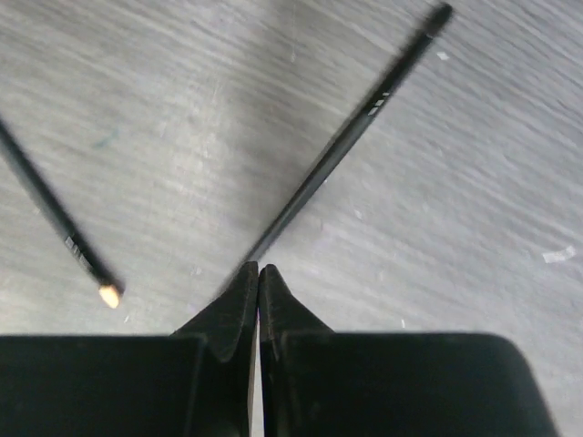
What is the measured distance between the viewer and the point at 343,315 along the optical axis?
189mm

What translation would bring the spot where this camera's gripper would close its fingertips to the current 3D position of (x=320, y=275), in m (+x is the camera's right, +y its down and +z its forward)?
(0.026, 0.006, 0.029)

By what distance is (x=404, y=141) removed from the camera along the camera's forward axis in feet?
0.490

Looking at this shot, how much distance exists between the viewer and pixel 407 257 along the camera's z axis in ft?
0.571

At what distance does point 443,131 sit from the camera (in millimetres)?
148

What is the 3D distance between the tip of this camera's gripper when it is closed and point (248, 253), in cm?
2.5

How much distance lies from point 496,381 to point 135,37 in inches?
5.55

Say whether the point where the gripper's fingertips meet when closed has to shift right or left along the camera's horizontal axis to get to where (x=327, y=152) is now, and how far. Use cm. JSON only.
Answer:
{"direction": "right", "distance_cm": 2.7}

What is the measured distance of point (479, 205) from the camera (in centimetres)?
16.2

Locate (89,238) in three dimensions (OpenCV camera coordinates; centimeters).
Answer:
(-8.9, 0.9, 16.8)

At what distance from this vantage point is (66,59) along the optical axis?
133 millimetres

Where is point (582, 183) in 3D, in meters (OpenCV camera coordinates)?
(0.112, -0.013, 0.158)

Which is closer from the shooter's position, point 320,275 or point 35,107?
point 35,107

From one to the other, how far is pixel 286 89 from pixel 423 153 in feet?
0.186

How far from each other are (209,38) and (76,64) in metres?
0.049

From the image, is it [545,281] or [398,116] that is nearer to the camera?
[398,116]

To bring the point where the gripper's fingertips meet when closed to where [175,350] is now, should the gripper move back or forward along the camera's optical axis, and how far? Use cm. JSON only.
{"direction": "back", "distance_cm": 11.6}

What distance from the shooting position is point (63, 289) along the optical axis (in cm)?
18.0

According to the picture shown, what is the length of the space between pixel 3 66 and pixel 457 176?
0.172m

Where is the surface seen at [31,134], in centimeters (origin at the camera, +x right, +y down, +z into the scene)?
(-10.0, -3.3, 14.5)

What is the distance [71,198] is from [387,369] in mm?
162

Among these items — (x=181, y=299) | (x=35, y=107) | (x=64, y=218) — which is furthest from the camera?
(x=181, y=299)

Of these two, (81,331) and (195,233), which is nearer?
(195,233)

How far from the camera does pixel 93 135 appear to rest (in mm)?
146

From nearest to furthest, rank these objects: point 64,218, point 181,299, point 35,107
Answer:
point 35,107 < point 64,218 < point 181,299

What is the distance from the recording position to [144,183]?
0.155 meters

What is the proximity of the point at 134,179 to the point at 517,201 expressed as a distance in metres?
0.153
